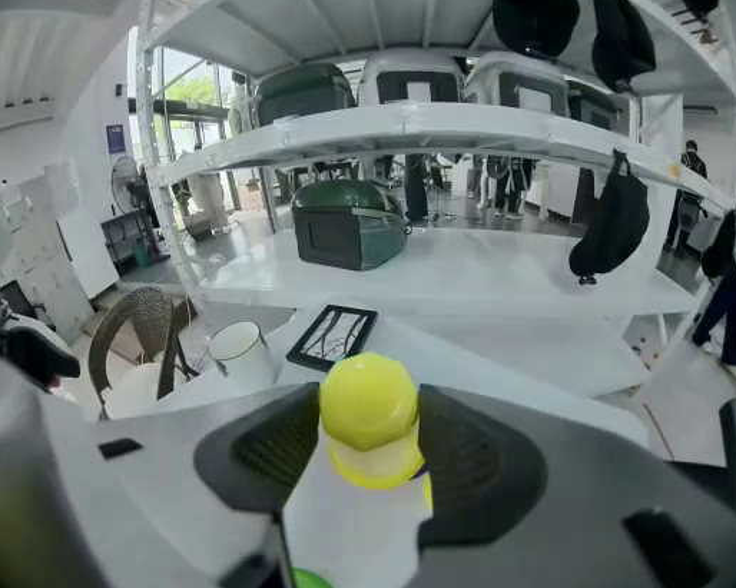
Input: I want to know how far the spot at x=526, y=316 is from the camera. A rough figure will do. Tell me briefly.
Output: Its depth is about 18 inches.
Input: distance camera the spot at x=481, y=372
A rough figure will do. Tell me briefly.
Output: About 11 inches from the camera.
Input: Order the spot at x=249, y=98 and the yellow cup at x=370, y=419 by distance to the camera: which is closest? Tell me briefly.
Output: The yellow cup at x=370, y=419, by the look of it.
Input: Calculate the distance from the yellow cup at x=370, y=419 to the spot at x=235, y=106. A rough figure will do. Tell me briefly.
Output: It comes to 33 inches.
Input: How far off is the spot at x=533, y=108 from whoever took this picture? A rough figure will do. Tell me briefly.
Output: I'd say 15 inches.
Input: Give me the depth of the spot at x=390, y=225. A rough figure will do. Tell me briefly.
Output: The spot at x=390, y=225 sits about 23 inches away.
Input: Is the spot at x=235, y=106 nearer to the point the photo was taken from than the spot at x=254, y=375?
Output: No.
